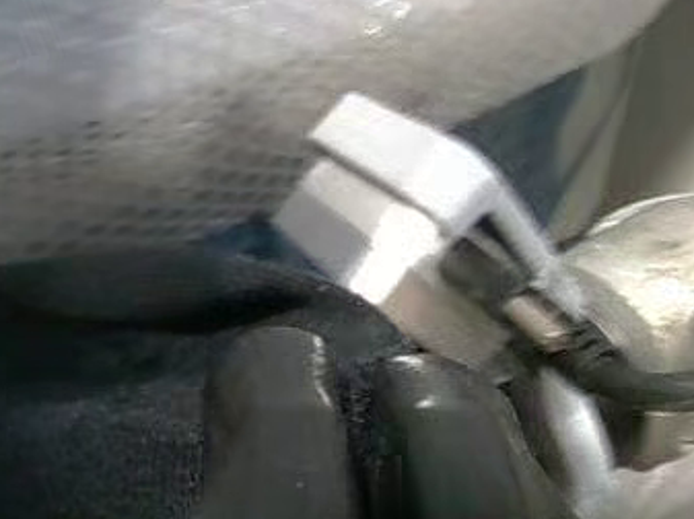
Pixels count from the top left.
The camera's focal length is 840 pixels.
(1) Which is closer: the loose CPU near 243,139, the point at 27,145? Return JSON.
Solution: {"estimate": null}
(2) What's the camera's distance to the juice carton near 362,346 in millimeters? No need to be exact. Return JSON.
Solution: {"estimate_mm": null}
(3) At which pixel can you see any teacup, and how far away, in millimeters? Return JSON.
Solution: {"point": null, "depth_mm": null}
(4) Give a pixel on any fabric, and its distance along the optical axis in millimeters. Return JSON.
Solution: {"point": [62, 417], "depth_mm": 108}
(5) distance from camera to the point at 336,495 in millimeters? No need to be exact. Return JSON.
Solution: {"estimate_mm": 60}
